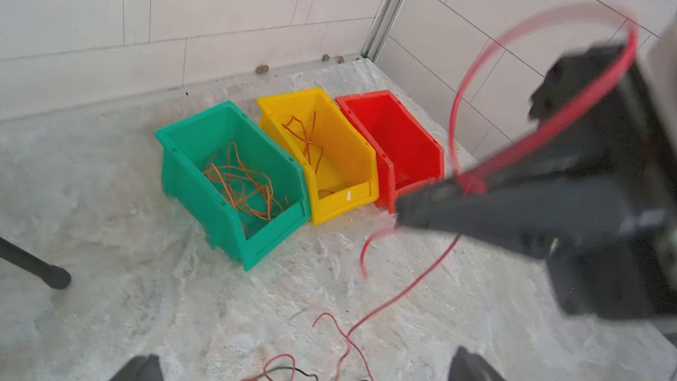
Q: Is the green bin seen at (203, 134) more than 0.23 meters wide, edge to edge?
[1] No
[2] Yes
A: [1]
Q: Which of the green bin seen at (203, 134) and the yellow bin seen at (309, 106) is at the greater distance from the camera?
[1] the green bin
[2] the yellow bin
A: [2]
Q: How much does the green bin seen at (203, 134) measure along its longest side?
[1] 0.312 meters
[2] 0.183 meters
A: [2]
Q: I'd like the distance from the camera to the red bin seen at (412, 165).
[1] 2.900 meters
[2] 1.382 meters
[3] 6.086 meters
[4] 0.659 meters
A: [4]
